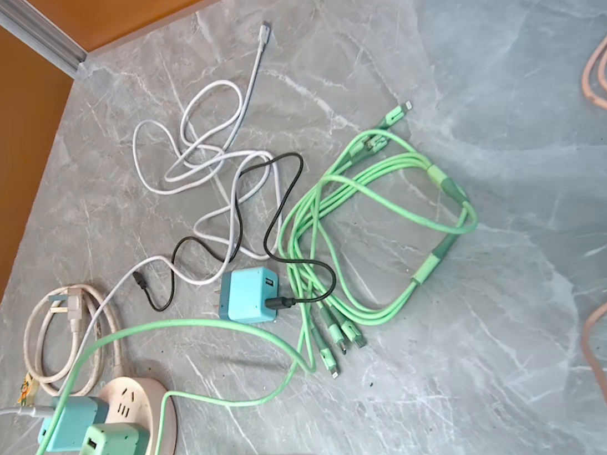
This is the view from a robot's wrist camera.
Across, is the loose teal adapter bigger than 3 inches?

No.

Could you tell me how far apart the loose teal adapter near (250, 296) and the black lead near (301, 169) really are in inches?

I'd say 4.5 inches.

